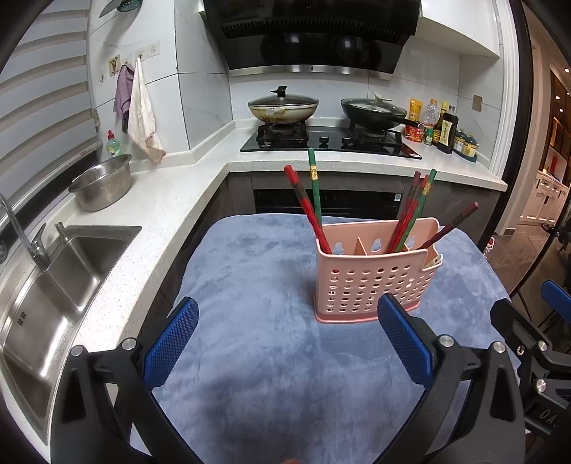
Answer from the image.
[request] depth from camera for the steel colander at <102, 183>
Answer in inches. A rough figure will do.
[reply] approximately 20 in
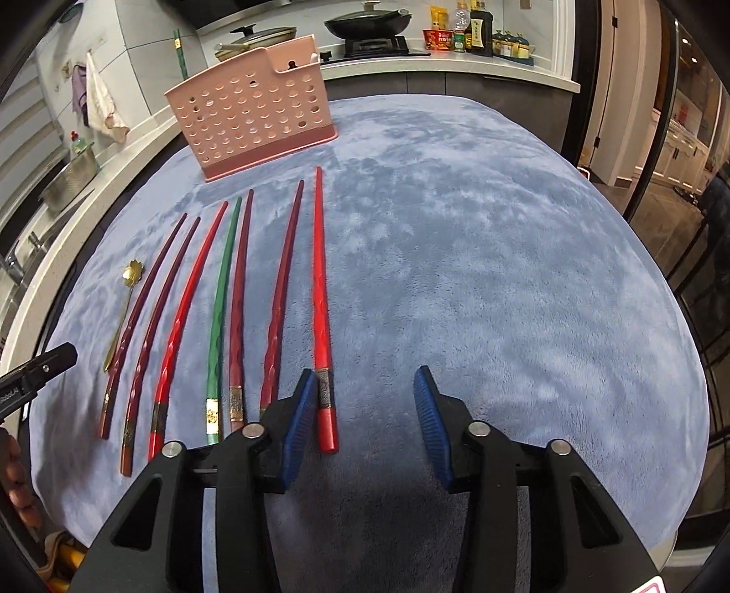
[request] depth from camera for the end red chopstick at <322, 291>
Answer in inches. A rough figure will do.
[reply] approximately 6 in
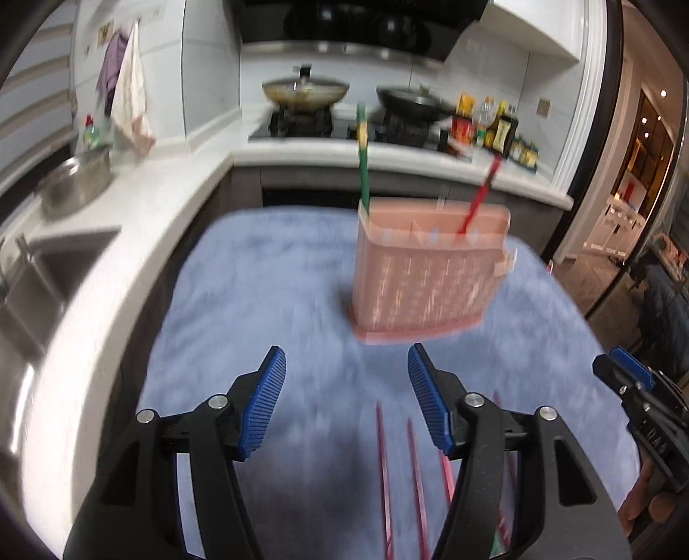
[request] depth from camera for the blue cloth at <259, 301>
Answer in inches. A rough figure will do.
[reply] approximately 13 in
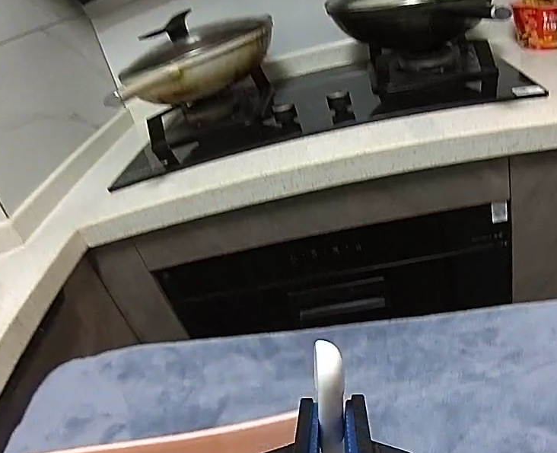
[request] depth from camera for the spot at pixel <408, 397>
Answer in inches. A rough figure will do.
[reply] approximately 13 in
